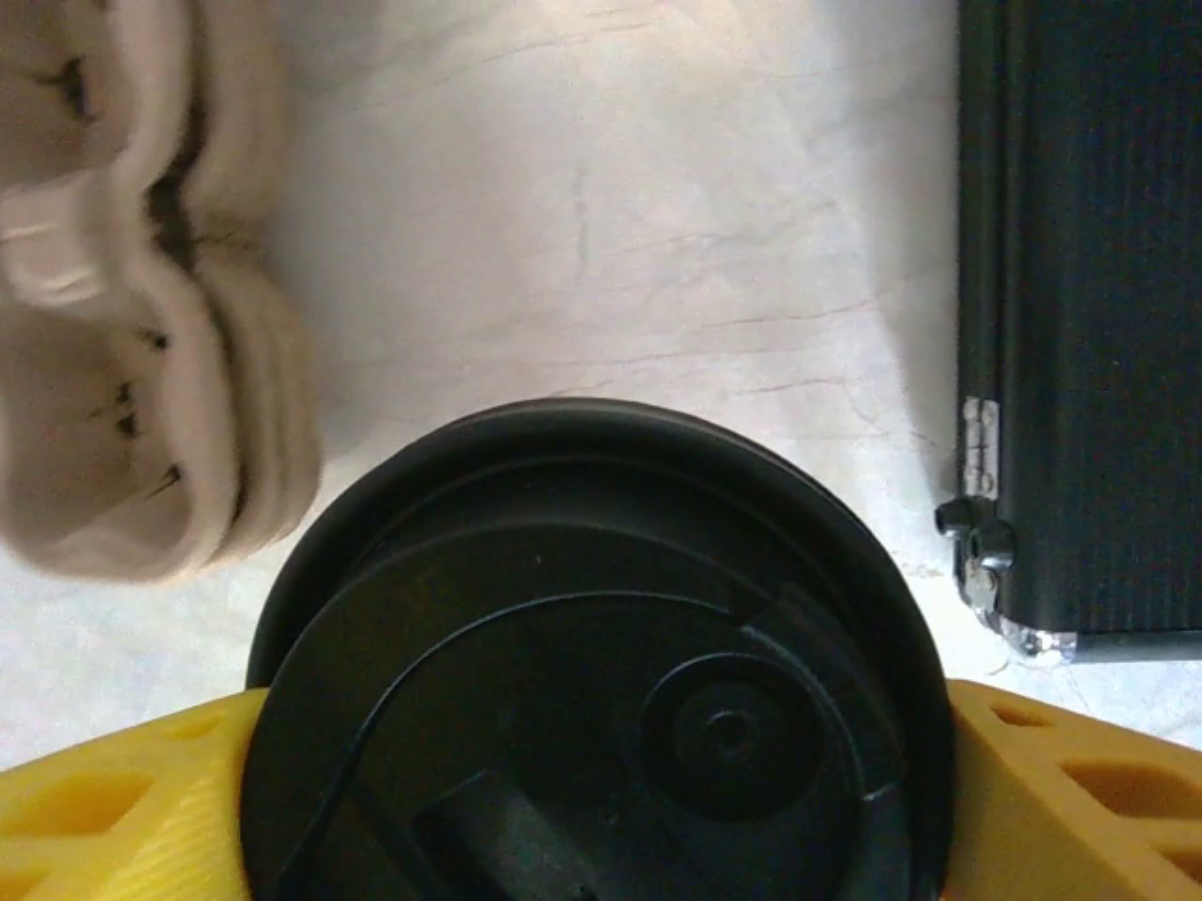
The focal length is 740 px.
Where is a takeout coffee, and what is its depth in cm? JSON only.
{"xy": [601, 657], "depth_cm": 7.2}
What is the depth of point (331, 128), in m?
0.282
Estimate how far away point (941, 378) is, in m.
0.271
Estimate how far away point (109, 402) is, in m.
0.262
